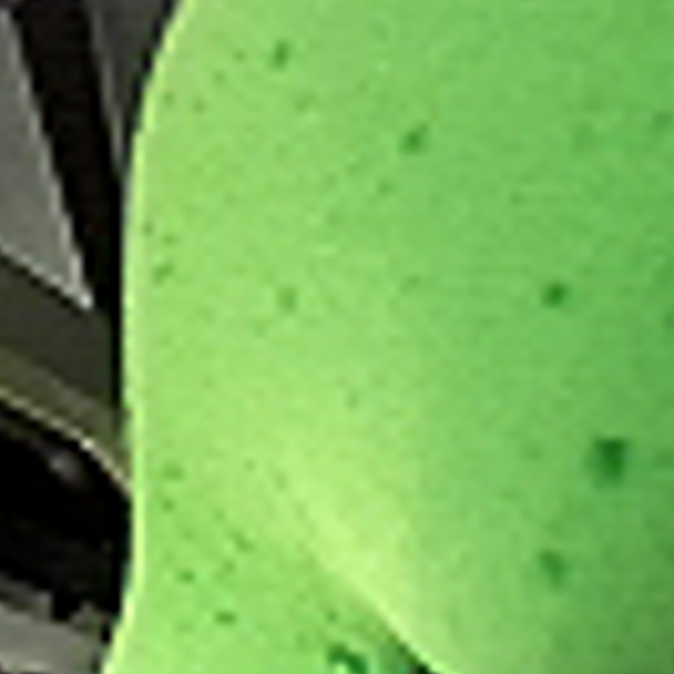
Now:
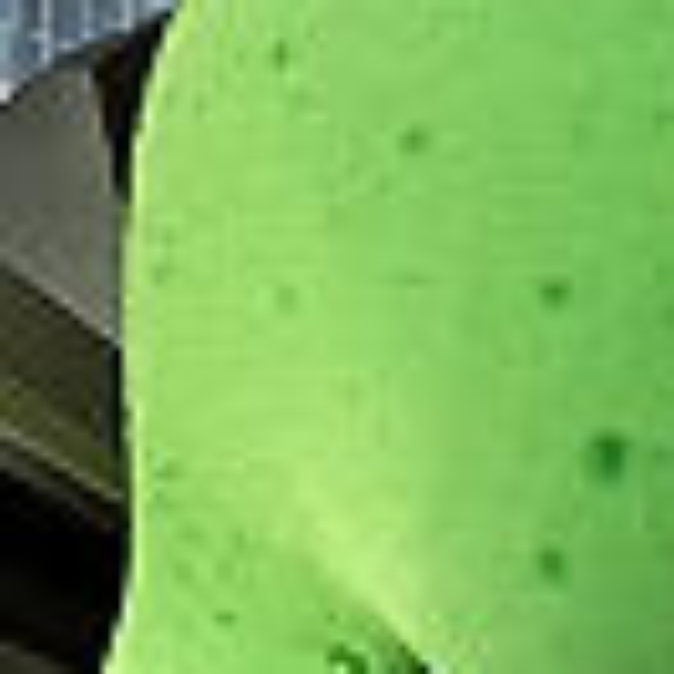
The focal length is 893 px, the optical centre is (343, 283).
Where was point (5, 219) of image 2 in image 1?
out of view
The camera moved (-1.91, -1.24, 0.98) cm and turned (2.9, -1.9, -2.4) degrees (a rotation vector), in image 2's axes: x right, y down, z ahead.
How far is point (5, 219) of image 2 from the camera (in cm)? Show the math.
Match in image 1: out of view, so can't triangulate
Depth by eye ≈ 48.7 cm
